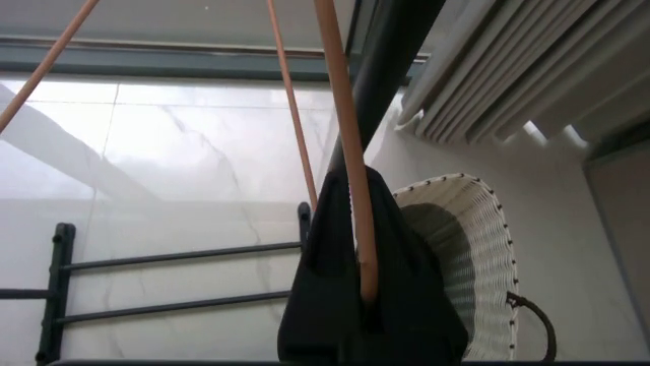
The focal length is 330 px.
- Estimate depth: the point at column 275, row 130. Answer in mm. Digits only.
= 1140
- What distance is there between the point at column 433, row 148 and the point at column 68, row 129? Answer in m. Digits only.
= 1.240
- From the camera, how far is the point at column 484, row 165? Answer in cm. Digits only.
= 119.3
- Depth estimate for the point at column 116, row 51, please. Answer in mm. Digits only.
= 1110
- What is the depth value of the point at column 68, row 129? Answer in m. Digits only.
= 1.061
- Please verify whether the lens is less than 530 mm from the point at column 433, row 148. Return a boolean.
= False
